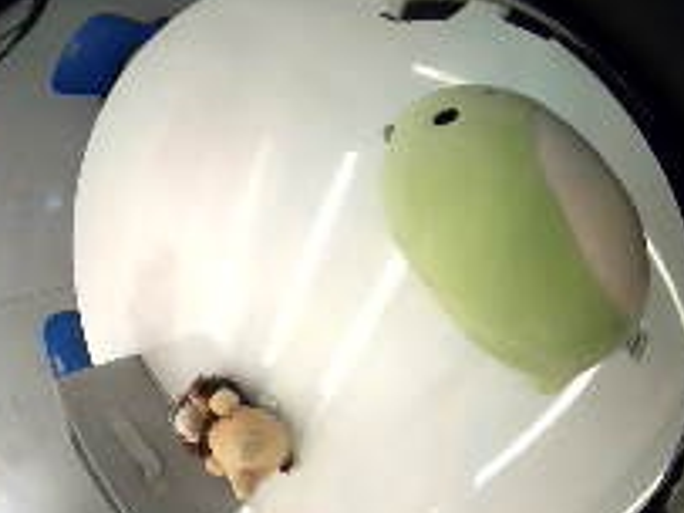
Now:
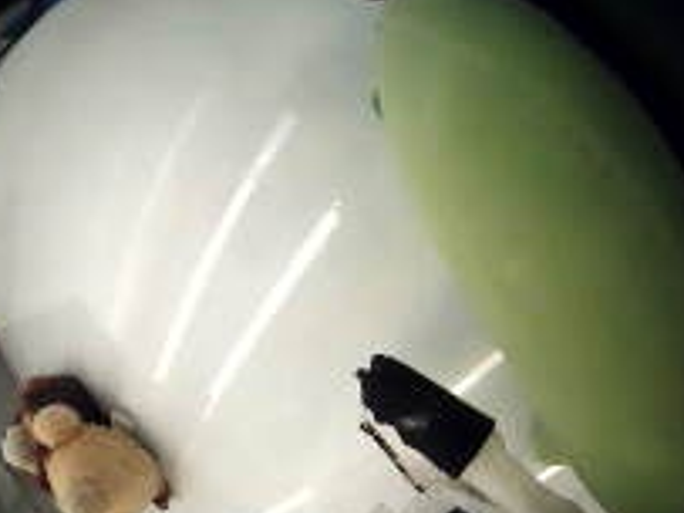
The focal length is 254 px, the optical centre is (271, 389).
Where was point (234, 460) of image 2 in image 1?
[347, 424]
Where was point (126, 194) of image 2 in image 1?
[280, 261]
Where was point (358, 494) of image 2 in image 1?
[431, 441]
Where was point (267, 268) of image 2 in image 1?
[367, 302]
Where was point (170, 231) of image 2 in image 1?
[311, 284]
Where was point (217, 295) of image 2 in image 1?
[340, 318]
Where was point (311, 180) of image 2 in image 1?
[385, 256]
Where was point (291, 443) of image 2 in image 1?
[385, 405]
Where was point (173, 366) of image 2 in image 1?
[311, 361]
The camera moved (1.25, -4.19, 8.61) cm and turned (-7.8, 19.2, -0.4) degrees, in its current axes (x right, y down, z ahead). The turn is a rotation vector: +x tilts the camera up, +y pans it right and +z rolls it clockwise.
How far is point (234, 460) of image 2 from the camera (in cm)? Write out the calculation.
In image 1: (347, 424)
Lens distortion: small
With the camera's turn undone = (347, 424) rotated by (7.8, -19.2, 0.4) degrees = (259, 388)
Parallax in y = 388 − 460 = -72 px
Pixels from centre = 388 − 389 = -1 px
Depth = (focal length × move down − pixels from centre × move ahead) / parallax = (254 × (-4.19) − (-1) × 8.61) / (-72) = (-1064.26 − (-8.61)) / (-72) = -1055.65 / (-72) = 14.7 cm
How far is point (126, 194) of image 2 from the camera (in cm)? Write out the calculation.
In image 1: (280, 261)
Lens distortion: too large to triangulate
Depth by eye ≈ 8.9 cm
